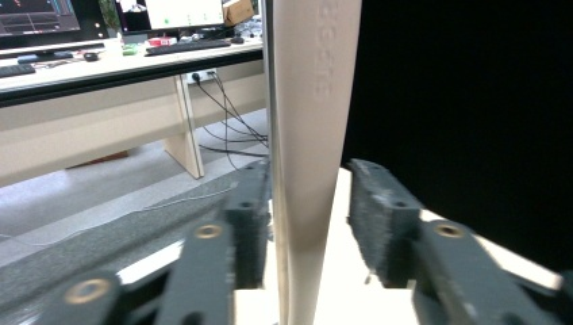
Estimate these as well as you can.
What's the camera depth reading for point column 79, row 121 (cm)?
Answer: 122.4
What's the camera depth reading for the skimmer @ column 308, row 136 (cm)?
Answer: 8.4
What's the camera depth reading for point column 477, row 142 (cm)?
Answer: 72.7
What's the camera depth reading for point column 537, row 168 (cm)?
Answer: 64.8
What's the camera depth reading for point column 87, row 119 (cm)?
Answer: 123.9
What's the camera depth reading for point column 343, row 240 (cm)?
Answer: 50.5
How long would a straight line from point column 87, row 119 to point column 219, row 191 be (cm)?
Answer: 69.7
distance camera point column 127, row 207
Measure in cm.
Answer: 149.2
